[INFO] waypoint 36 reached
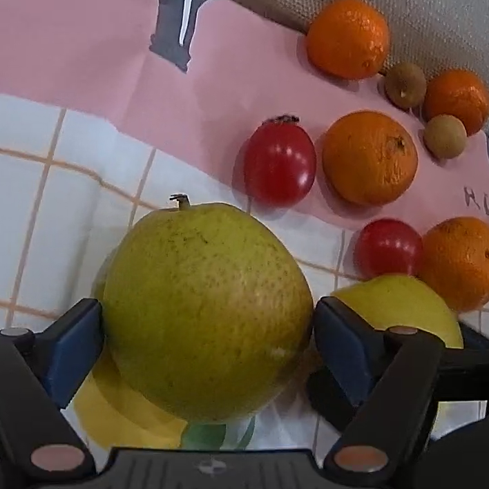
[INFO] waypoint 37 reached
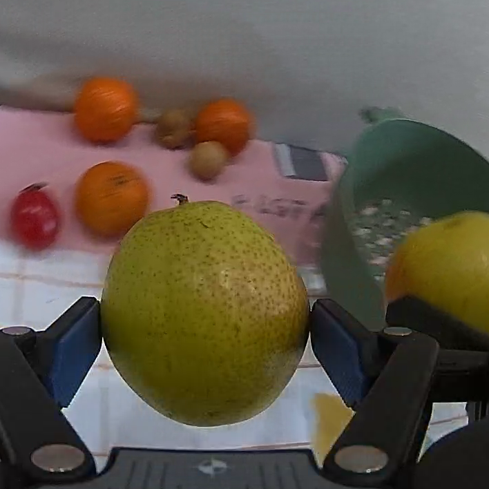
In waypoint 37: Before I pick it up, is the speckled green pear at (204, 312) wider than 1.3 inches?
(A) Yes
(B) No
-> A
